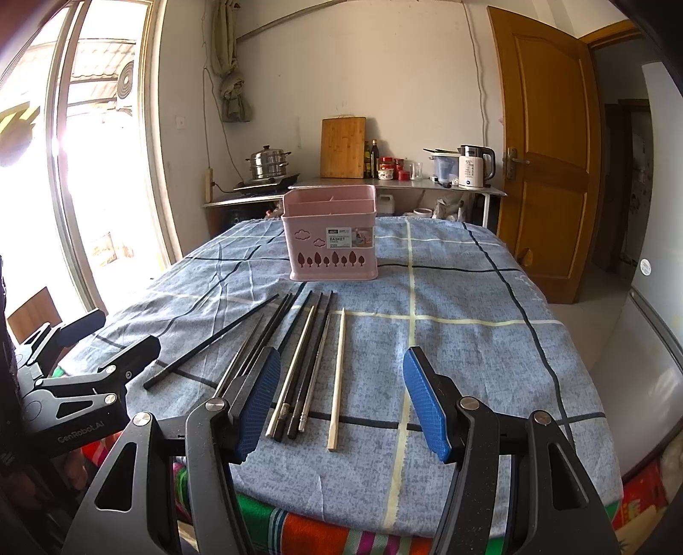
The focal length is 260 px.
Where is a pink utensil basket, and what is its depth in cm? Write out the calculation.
Position in the image: (328, 222)
Edge pixels: (285, 234), (373, 232)
Apparent size = sqrt((373 - 285)^2 + (234 - 232)^2) = 88 px
Actual size ≈ 13.8 cm
Depth = focal length * actual size / apparent size = 260 * 13.8 / 88 = 40.8 cm
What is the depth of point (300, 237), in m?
0.404
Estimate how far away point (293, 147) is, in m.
1.711
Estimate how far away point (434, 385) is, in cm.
8.7
